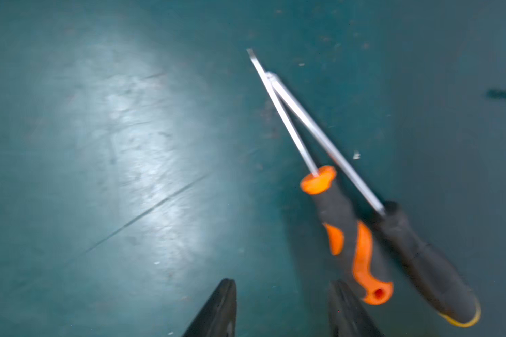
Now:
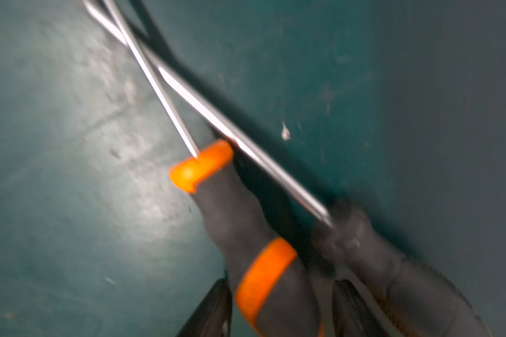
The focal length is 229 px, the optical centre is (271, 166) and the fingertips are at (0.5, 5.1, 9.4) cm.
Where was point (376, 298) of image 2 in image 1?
[404, 264]
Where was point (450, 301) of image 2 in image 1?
[450, 271]
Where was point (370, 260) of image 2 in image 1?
[404, 240]
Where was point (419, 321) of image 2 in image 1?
[430, 280]
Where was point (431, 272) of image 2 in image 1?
[439, 252]
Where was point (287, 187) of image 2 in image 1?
[361, 191]
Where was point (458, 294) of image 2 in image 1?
[454, 267]
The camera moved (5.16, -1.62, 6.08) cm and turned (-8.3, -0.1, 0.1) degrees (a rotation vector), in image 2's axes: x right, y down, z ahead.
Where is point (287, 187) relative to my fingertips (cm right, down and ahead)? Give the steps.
Match in image 1: (361, 191)
Lens distortion: small
Without the rotation = (361, 191) rotated by (8.3, 0.1, -0.1) degrees = (361, 158)
Parallax in x = 361 - 287 = 74 px
Pixels from centre = 361 - 271 = 90 px
Depth = (focal length * move right - pixels from centre * move ahead) / parallax = (229 * 5.16 - 90 * 6.08) / 74 = (1181.64 - 547.2) / 74 = 634.44 / 74 = 8.6 cm
Right of the camera = (x - centre x) * depth / focal length = (287 - 271) * 8.6 / 229 = 0.6 cm
Down from the camera = (y - centre y) * depth / focal length = (187 - 166) * 8.6 / 229 = 0.8 cm
Offset = (right, down, depth) - fingertips = (0.6, 0.8, 8.6) - (0.5, 5.1, 9.4) = (0.1, -4.3, -0.8) cm
Between the fingers? no
